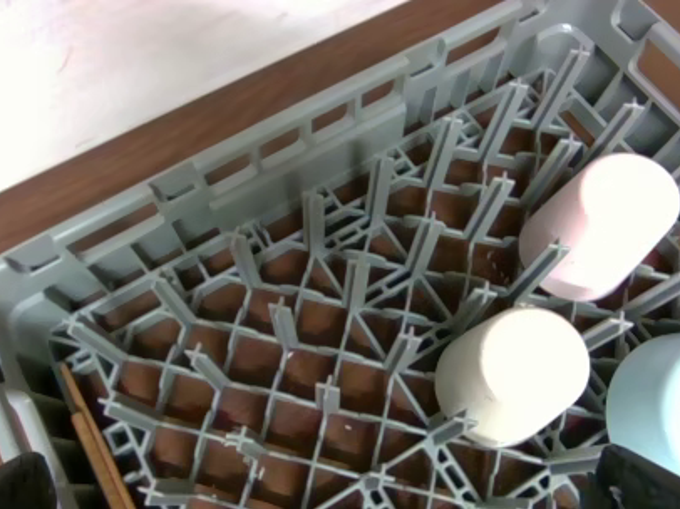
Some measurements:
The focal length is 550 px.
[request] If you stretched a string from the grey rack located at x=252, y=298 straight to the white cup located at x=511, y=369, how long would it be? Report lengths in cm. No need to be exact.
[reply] approximately 19 centimetres
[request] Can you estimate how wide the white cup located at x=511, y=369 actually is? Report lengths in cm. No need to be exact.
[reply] approximately 8 centimetres
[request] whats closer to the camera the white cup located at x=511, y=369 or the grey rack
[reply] the white cup
